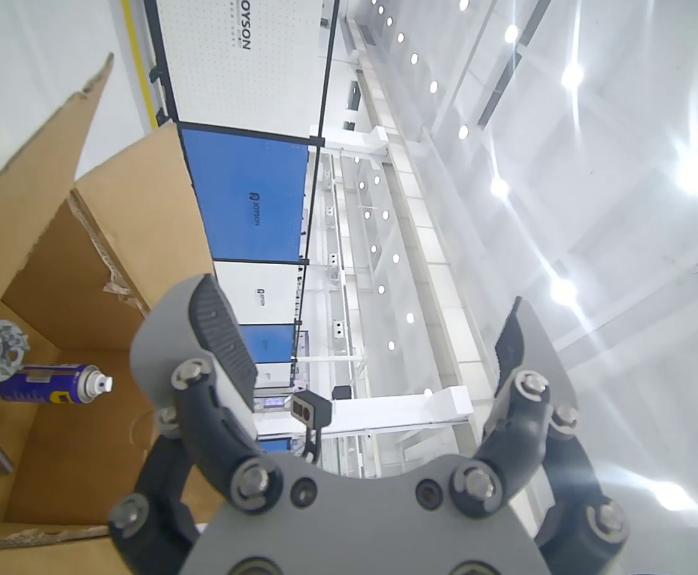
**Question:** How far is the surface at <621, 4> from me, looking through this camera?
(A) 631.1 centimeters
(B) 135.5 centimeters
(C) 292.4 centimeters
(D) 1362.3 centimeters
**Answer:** C

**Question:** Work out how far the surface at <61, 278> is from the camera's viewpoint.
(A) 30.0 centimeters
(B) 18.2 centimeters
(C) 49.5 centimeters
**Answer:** A

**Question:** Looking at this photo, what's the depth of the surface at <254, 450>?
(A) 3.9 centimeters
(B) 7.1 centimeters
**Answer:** B

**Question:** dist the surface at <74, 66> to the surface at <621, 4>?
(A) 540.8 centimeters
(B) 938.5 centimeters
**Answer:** A

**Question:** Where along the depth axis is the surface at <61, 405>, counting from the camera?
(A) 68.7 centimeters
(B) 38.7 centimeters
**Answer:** B

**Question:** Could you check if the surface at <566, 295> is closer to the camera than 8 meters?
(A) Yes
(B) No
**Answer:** A

